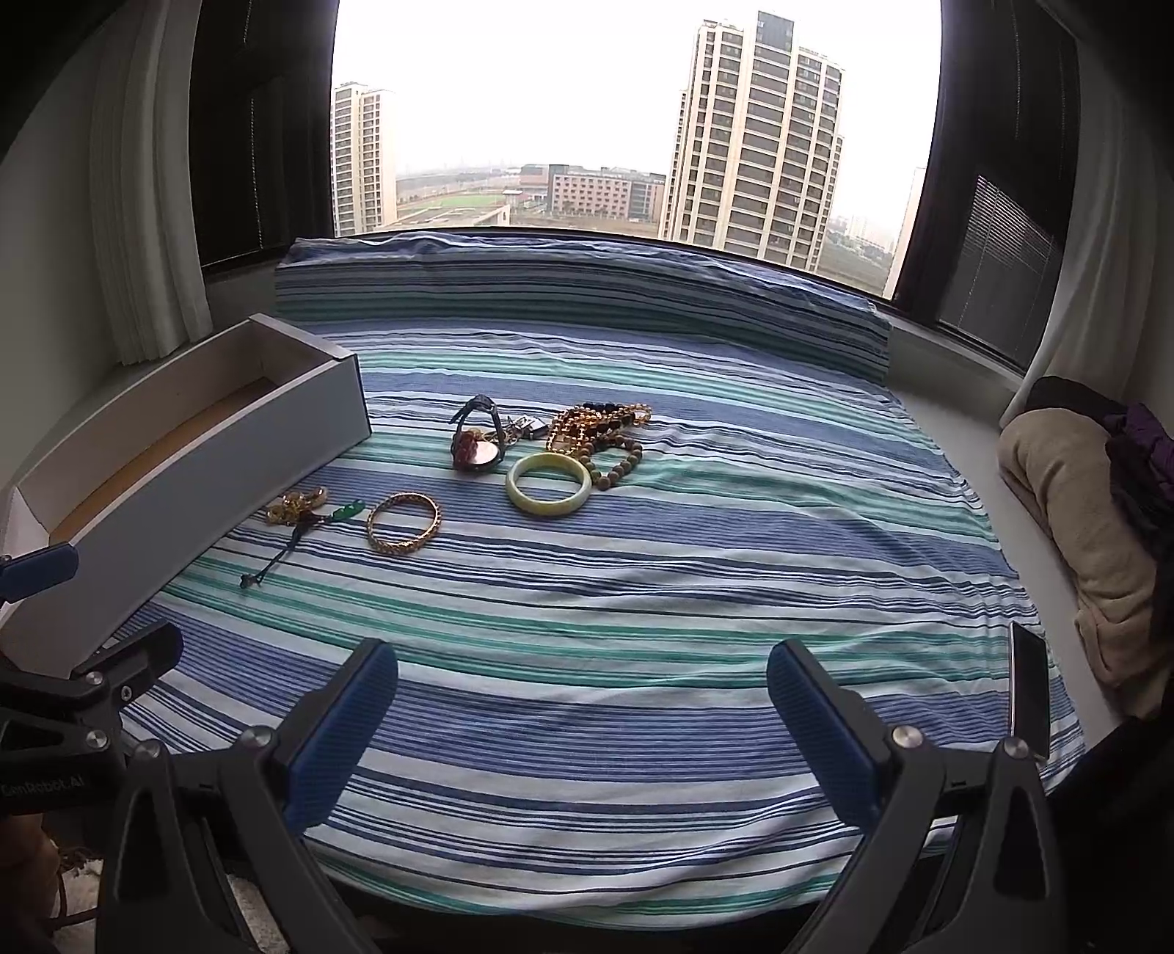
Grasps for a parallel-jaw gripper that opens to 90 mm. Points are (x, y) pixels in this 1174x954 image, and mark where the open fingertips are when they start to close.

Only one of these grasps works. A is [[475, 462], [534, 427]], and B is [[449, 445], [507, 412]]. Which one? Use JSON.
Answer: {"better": "B", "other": "misses"}

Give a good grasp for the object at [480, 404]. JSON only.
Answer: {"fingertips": [[445, 439], [504, 417]]}

